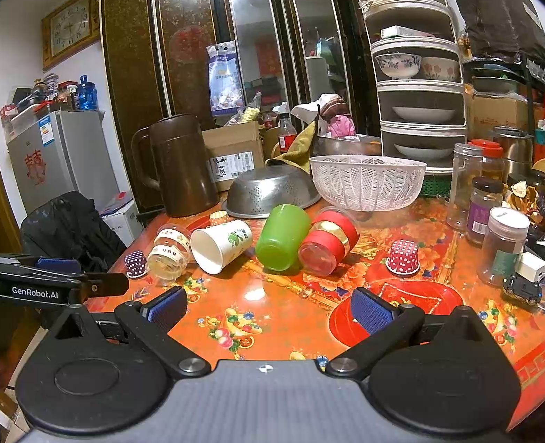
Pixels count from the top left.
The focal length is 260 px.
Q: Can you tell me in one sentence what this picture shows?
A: A black gripper reaches over an orange table scattered with colourful cup-like items, with bowls, jars and stacked racks behind them.
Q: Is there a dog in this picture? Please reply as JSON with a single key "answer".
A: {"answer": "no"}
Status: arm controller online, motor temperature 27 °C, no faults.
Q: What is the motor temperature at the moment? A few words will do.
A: 27 °C
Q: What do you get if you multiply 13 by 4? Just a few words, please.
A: It's 52
Q: Checking: how far is the green plastic cup at (281, 236) from my camera right now, in centimetres?
A: 34.2
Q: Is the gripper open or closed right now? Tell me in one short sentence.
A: The gripper is open.
